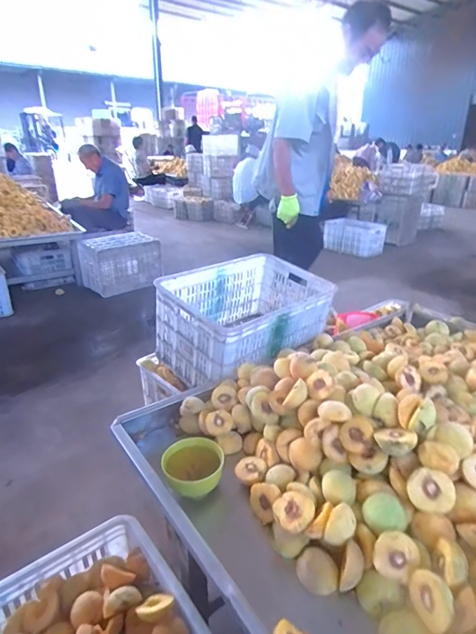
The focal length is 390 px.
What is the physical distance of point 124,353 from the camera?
2.02 meters

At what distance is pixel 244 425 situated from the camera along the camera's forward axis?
807 millimetres

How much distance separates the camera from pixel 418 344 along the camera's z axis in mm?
1107

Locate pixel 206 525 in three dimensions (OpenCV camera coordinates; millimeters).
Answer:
(-57, 371, 689)

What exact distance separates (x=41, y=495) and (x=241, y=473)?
2.796 feet

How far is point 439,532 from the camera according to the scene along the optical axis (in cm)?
53.5

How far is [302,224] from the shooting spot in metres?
1.98

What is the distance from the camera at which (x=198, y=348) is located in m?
1.08

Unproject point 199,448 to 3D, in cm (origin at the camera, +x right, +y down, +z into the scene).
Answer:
(-7.1, 24.5, 72.5)

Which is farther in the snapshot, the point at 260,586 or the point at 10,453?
the point at 10,453

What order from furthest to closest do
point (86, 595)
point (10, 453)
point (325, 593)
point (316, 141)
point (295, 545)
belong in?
point (316, 141) → point (10, 453) → point (86, 595) → point (295, 545) → point (325, 593)

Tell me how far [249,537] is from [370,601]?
21.3 centimetres

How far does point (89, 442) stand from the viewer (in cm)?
134.8

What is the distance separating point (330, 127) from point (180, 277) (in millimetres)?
989

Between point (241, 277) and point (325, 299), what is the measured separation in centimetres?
33.0

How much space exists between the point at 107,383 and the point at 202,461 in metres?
1.04

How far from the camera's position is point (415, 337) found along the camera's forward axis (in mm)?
1159

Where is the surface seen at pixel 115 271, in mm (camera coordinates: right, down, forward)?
(-862, -319, 2736)

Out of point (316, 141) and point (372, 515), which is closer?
point (372, 515)

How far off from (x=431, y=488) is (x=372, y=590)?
6.26 inches

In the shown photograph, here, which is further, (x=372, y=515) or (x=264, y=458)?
(x=264, y=458)

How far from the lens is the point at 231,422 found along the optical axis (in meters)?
0.78

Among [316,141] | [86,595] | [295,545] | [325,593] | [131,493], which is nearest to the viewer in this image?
[325,593]
